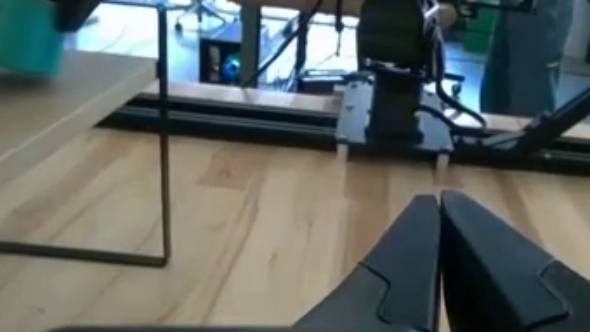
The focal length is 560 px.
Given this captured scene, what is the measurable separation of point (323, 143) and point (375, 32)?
139 millimetres

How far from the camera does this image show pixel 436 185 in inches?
21.93

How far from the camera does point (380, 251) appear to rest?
3.13 inches

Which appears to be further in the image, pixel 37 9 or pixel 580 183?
pixel 580 183

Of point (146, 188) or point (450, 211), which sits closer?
point (450, 211)

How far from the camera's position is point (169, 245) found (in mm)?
421

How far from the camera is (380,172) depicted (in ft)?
1.89

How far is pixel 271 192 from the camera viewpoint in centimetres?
53.1

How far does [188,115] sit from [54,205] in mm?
196

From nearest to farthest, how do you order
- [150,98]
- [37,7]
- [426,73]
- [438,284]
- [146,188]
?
[438,284], [37,7], [146,188], [426,73], [150,98]

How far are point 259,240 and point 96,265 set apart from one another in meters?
0.12

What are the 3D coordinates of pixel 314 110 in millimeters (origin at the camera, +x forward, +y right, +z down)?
(677, 26, -67)

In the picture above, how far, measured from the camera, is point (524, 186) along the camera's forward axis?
1.857 ft

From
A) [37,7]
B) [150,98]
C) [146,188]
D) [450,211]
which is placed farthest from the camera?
[150,98]

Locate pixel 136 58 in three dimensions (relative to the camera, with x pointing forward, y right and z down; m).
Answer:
(0.355, -0.095, -0.066)

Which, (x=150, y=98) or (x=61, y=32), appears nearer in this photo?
(x=61, y=32)

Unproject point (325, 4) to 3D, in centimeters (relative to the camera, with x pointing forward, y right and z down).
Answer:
(171.6, 9.6, -50.1)

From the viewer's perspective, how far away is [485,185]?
0.56m

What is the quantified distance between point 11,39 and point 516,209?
42.9cm

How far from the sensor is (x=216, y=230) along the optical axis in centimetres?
46.7

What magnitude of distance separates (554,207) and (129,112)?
46.2 cm

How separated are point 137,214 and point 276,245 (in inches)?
4.73

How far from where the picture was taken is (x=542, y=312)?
0.196 feet
